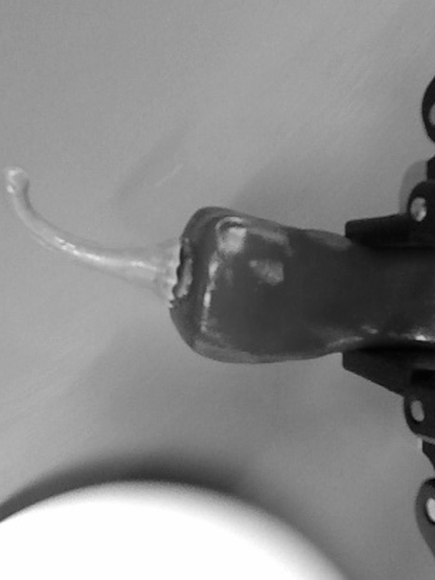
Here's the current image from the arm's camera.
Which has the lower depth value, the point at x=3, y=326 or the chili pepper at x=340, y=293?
The chili pepper at x=340, y=293.

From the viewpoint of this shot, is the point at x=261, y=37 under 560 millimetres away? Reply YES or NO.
YES.

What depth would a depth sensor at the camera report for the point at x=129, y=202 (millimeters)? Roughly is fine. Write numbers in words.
Two hundred thirty-three millimetres.

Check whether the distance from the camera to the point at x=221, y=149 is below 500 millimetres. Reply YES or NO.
YES.

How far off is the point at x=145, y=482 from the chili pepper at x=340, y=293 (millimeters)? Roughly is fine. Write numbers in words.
One hundred twenty-two millimetres.

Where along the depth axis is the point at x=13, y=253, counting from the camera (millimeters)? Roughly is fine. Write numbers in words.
Two hundred twenty-eight millimetres.

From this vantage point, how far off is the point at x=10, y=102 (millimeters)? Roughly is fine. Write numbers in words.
Two hundred thirty-one millimetres.

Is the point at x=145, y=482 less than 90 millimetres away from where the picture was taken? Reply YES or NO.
NO.

